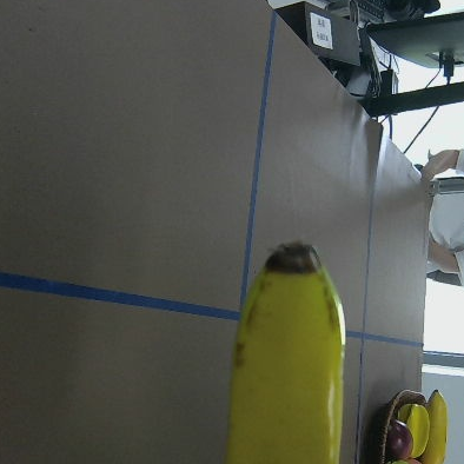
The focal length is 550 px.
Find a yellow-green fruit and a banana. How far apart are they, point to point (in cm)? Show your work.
Yellow-green fruit: at (413, 415), depth ≈ 103.9 cm
Banana: at (435, 453), depth ≈ 106.2 cm
Offset across the image ≈ 9.6 cm
Depth offset = 106.2 - 103.9 = 2.3 cm
Total distance = √(offset across the image² + depth offset²) = √(9.6² + 2.3²) = 9.9 cm
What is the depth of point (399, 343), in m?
1.14
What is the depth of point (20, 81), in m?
0.40
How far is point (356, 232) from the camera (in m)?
0.94
